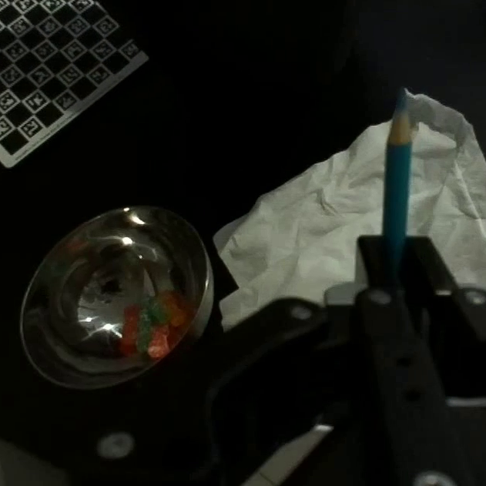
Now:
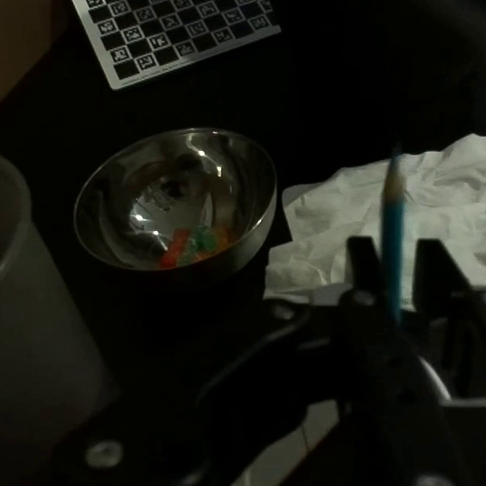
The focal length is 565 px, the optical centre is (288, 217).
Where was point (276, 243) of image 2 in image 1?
[224, 295]
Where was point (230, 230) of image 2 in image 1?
[176, 294]
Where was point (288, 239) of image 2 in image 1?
[233, 286]
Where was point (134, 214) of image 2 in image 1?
[81, 318]
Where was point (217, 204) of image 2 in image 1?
[155, 279]
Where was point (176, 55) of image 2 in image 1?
[59, 110]
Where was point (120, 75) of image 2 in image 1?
[10, 150]
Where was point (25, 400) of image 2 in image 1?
out of view
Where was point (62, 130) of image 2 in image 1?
out of view
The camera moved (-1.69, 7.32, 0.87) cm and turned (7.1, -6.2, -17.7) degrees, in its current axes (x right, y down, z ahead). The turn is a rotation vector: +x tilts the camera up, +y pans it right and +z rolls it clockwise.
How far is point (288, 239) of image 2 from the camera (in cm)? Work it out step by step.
Same point in image 1: (233, 286)
Lens distortion: small
With the camera's turn undone = (233, 286) rotated by (-7.1, 6.2, 17.7) degrees = (263, 346)
Parallax in y = 346 - 239 = 107 px
Pixels from centre = 346 - 217 = 129 px
Depth = (focal length × move down - pixels from centre × move ahead) / parallax = (565 × 7.32 - 129 × 0.87) / 107 = (4135.8 - 112.23) / 107 = 4023.57 / 107 = 37.6 cm
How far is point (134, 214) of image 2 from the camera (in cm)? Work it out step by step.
Same point in image 1: (81, 318)
Lens distortion: small
With the camera's turn undone = (81, 318) rotated by (-7.1, 6.2, 17.7) degrees = (112, 328)
Parallax in y = 328 - 214 = 114 px
Pixels from centre = 328 - 217 = 111 px
Depth = (focal length × move down - pixels from centre × move ahead) / parallax = (565 × 7.32 - 111 × 0.87) / 114 = (4135.8 - 96.57) / 114 = 4039.23 / 114 = 35.4 cm
